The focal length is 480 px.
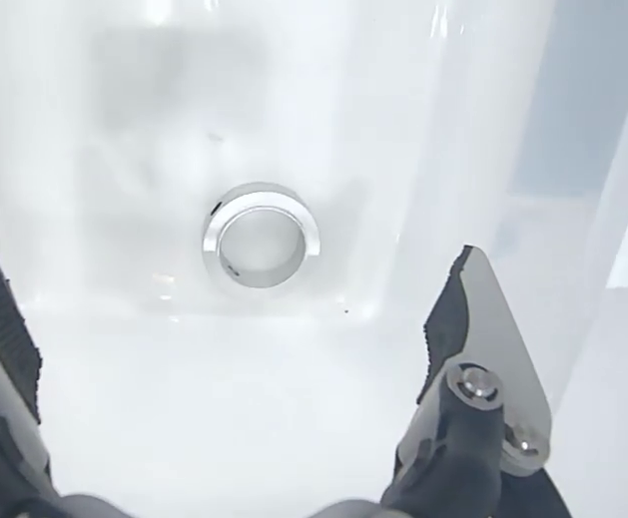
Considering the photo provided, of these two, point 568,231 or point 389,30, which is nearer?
point 389,30

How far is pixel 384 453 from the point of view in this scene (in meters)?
0.29

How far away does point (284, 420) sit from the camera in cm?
26.0

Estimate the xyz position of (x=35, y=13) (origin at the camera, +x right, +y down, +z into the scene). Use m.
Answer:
(-0.101, -0.091, 0.153)

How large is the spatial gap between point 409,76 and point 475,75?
0.03m

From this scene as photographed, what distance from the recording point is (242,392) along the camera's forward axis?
0.806 ft

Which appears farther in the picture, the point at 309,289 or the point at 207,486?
the point at 207,486

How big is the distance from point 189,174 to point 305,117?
5.3 cm

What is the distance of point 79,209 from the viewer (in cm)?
18.7

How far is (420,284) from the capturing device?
0.24m

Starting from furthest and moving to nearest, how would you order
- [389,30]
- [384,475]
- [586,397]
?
[586,397] > [384,475] > [389,30]

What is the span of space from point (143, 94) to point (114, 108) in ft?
0.04

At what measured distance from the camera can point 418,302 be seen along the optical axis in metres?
0.25

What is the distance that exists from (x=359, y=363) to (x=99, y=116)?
0.564 feet

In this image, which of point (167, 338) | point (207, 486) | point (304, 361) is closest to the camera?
point (167, 338)

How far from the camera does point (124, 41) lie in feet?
0.54

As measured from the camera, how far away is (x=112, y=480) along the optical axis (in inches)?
9.89

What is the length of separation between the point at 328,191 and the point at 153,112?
81mm

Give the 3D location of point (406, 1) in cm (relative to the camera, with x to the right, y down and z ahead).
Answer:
(3.6, -9.9, 18.5)

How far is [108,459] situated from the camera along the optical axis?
0.802 feet

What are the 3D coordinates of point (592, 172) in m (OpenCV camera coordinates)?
(0.124, -0.040, 0.237)

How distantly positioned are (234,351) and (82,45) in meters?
0.15
